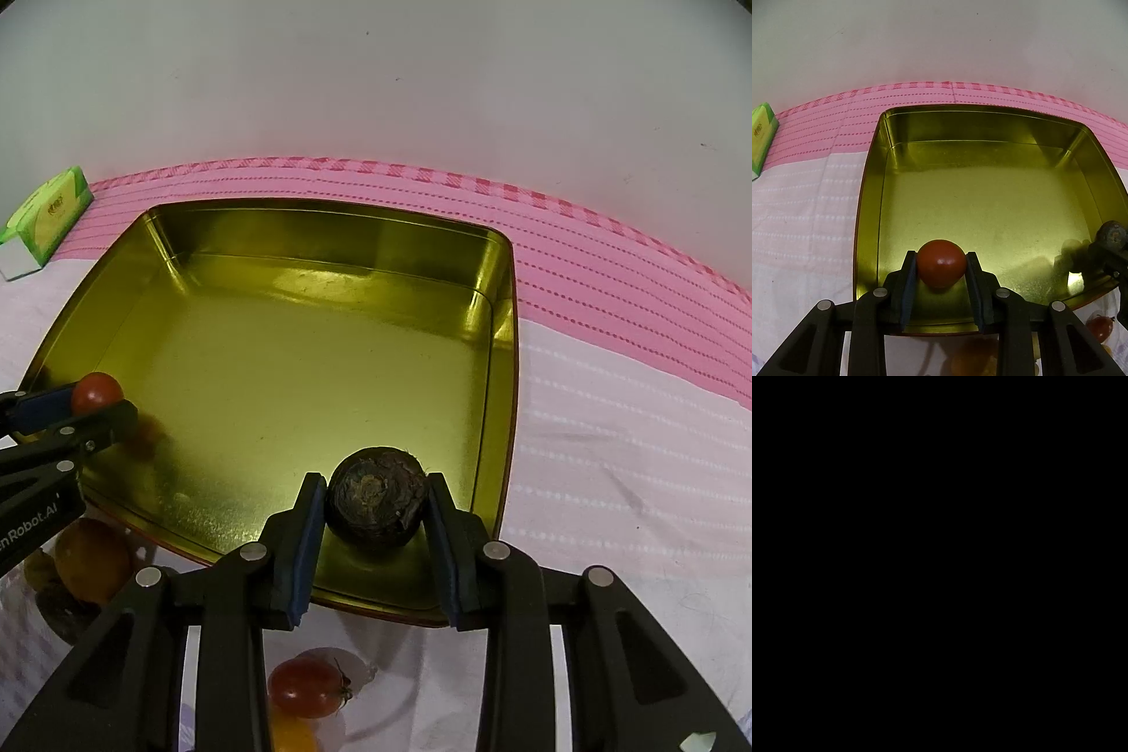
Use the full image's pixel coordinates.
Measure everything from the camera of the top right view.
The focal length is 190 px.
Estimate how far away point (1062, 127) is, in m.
0.173
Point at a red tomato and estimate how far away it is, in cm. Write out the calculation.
Position in the image: (941, 267)
Edges: (921, 280), (959, 246)
Span in the image = sqrt((959 - 921)^2 + (280 - 246)^2) = 51 px
Real span: about 3.0 cm
Distance = focal length * real span / span in the image = 190 * 3.0 / 51 = 11.2 cm
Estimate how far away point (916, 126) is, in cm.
17.2
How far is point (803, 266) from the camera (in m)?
0.131
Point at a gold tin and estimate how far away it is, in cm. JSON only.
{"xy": [1000, 195], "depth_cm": 17.0}
